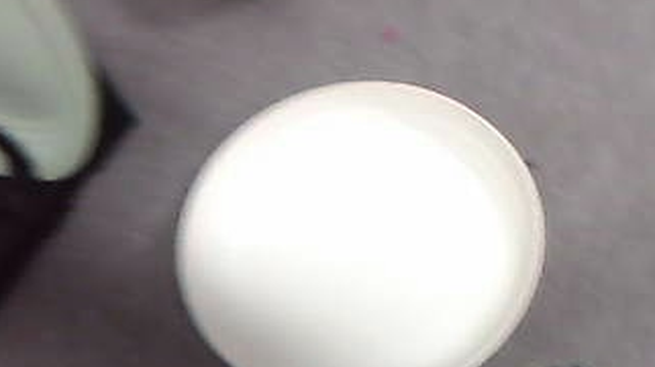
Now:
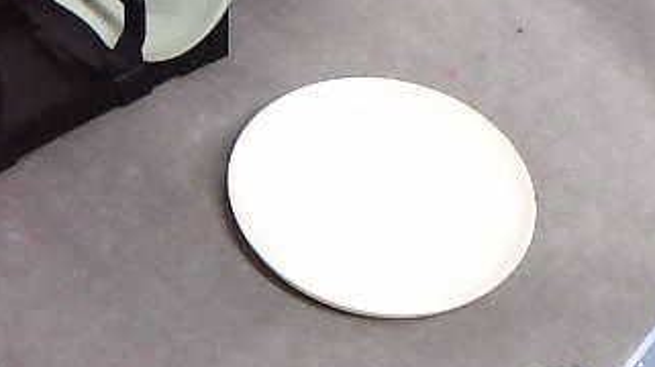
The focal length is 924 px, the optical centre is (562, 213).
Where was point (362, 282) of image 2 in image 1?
[374, 356]
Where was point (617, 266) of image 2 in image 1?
[648, 213]
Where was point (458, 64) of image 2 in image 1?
[392, 20]
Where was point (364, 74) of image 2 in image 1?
[292, 81]
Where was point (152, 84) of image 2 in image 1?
[66, 197]
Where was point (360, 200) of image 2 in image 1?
[340, 254]
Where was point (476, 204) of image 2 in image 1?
[468, 205]
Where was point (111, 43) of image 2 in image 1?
[2, 171]
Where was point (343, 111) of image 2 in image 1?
[284, 145]
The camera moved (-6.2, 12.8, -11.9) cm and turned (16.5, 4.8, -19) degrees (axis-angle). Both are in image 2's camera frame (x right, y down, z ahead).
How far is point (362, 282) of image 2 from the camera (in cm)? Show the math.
In image 1: (374, 356)
Lens distortion: small
With the camera's turn undone = (374, 356) rotated by (-16.5, -4.8, 19) degrees = (186, 558)
Shift in y = 558 - 282 = 276 px
Pixels from centre = 558 - 213 = 345 px
Depth = (focal length * move down - pixels from centre * move ahead) / shift = (924 * 12.8 - 345 * (-11.9)) / 276 = (11827.2 - (-4105.5)) / 276 = 15932.7 / 276 = 57.7 cm
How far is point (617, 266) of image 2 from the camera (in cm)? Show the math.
In image 1: (648, 213)
Lens distortion: small
With the camera's turn undone = (648, 213) rotated by (-16.5, -4.8, 19) degrees = (523, 498)
Shift in y = 498 - 266 = 232 px
Pixels from centre = 498 - 213 = 285 px
Depth = (focal length * move down - pixels from centre * move ahead) / shift = (924 * 12.8 - 285 * (-11.9)) / 232 = (11827.2 - (-3391.5)) / 232 = 15218.7 / 232 = 65.6 cm
